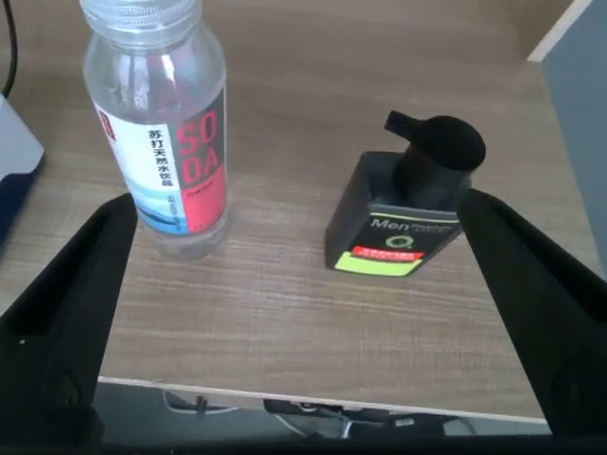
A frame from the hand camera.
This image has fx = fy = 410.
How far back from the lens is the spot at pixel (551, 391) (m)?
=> 0.09
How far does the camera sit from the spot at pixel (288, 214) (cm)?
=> 32
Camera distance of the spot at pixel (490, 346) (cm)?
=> 30
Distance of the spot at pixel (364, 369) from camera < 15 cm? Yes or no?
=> no
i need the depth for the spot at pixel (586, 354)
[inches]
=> 3
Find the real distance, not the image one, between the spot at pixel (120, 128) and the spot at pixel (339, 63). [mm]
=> 285
